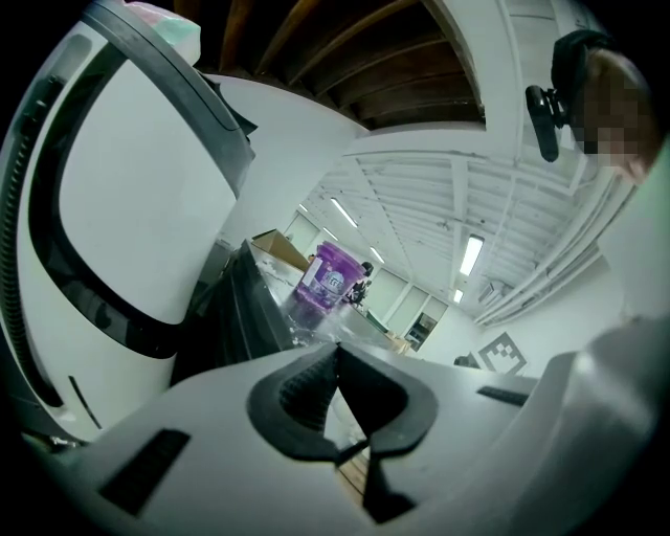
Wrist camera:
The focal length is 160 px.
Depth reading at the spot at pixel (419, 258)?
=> Approximately 12.9 ft
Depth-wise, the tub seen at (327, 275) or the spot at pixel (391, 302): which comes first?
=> The tub seen at (327, 275)
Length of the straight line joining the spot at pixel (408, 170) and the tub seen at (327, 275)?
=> Approximately 7.2 ft
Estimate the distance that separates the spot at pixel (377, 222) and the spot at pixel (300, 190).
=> Approximately 8.8 ft
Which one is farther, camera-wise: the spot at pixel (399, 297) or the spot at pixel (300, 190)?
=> The spot at pixel (399, 297)
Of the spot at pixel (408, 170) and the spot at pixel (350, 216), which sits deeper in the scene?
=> The spot at pixel (350, 216)
